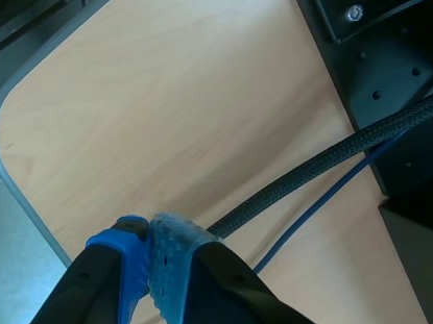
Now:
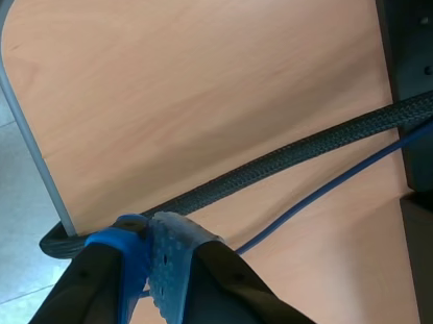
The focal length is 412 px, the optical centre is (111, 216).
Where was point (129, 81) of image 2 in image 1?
[116, 155]
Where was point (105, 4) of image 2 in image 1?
[82, 94]
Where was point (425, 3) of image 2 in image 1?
[359, 42]
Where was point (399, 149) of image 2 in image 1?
[367, 165]
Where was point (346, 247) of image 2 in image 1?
[340, 257]
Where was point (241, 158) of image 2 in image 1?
[229, 200]
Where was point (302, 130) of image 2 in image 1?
[278, 166]
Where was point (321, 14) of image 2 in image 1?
[273, 65]
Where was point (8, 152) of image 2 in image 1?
[4, 202]
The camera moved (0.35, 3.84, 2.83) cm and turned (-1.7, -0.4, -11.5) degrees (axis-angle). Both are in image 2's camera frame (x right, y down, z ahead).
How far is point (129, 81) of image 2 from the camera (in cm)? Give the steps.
Match in image 1: (116, 155)
Lens distortion: small
With the camera's turn undone = (116, 155) rotated by (1.7, 0.4, 11.5) degrees = (132, 145)
Parallax in y = 145 - 81 = 64 px
Pixels from centre = 145 - 216 = -71 px
Depth = (focal length × move down - pixels from centre × move ahead) / parallax = (412 × 3.84 - (-71) × 2.83) / 64 = (1582.08 - (-200.93)) / 64 = 1783.01 / 64 = 27.9 cm
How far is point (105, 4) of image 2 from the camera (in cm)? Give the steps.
Match in image 1: (82, 94)
Lens distortion: small
With the camera's turn undone = (82, 94) rotated by (1.7, 0.4, 11.5) degrees = (111, 78)
Parallax in y = 78 - 4 = 74 px
Pixels from centre = 78 - 216 = -138 px
Depth = (focal length × move down - pixels from centre × move ahead) / parallax = (412 × 3.84 - (-138) × 2.83) / 74 = (1582.08 - (-390.54)) / 74 = 1972.62 / 74 = 26.7 cm
